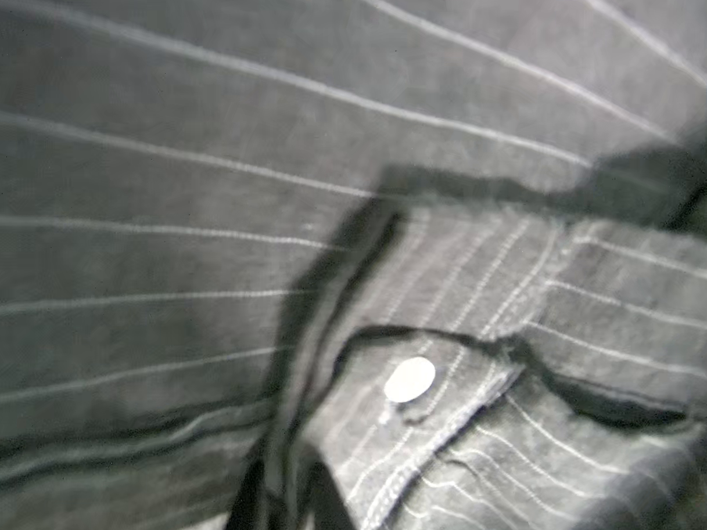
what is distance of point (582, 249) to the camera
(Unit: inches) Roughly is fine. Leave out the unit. 4
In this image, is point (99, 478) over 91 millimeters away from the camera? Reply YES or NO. NO
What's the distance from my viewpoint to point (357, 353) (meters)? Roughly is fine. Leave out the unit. 0.08
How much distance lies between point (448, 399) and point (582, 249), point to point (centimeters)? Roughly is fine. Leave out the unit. 5
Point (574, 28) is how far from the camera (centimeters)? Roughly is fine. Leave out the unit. 7
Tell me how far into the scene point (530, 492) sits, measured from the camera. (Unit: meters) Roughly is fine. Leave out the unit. 0.13
